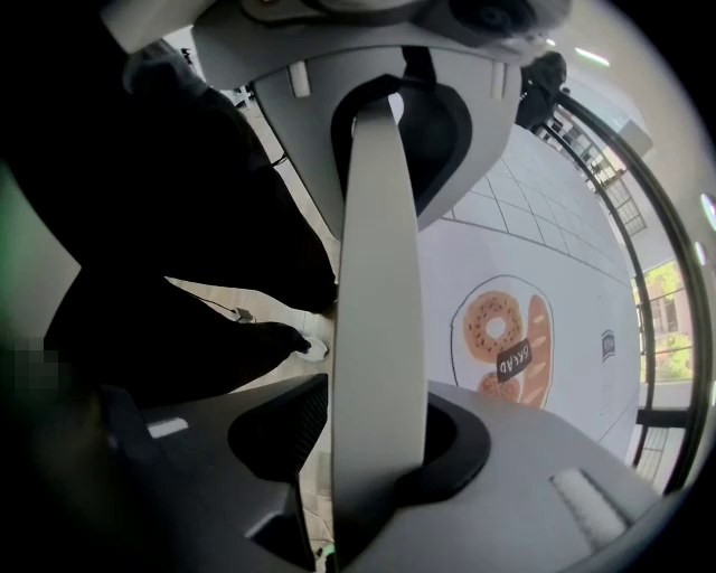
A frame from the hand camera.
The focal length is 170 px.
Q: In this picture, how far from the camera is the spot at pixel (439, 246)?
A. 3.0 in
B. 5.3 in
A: B
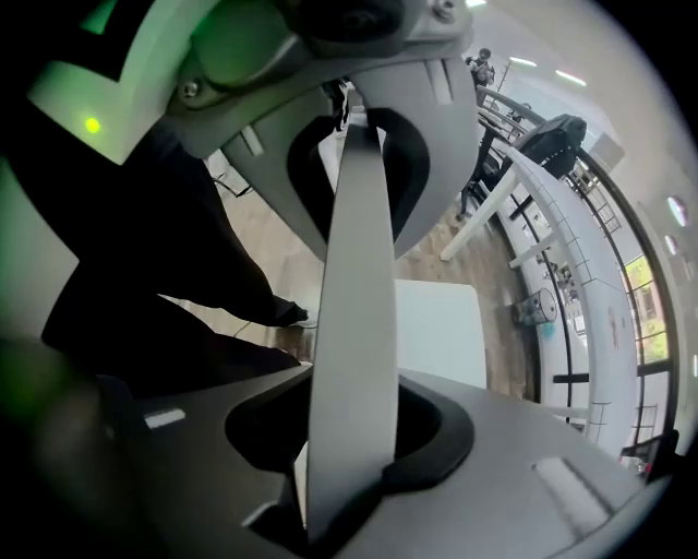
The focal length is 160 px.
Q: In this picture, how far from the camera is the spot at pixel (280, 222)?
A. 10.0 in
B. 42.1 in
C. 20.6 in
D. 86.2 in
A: B
